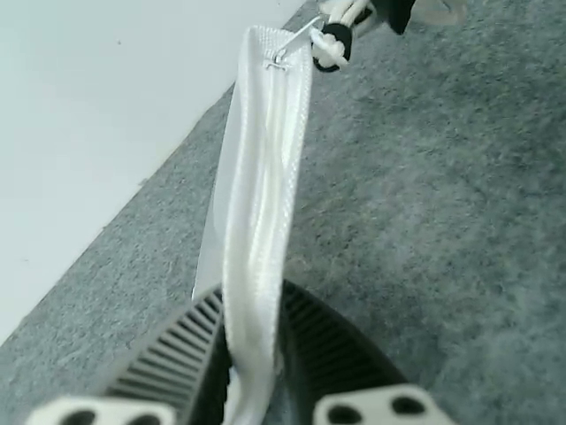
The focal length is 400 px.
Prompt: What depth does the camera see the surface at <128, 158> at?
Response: 17.7 inches

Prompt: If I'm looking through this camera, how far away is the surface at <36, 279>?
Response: 16.3 inches

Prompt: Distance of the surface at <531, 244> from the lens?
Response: 8.0 inches

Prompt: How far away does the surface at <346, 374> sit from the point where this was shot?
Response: 3.2 inches

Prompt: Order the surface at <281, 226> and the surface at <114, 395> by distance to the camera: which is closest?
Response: the surface at <114, 395>

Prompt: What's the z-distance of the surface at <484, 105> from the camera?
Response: 10.2 inches

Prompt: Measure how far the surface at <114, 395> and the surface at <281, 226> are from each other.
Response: 2.3 inches

